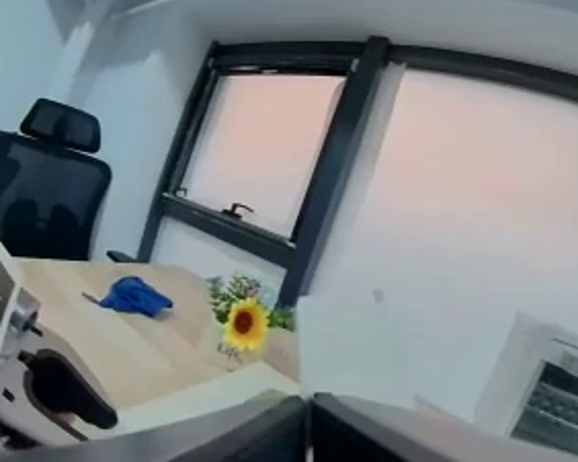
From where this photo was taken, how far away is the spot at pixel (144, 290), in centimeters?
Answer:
62.0 cm.
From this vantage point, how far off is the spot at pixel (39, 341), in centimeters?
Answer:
20.4 cm.
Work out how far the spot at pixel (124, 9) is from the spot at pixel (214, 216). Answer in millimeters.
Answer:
1522 mm.
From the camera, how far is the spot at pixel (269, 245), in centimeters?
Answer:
120.6 cm.
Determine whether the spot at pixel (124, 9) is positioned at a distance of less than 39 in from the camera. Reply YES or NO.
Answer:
NO.
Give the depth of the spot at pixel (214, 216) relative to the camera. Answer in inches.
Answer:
53.9 in.
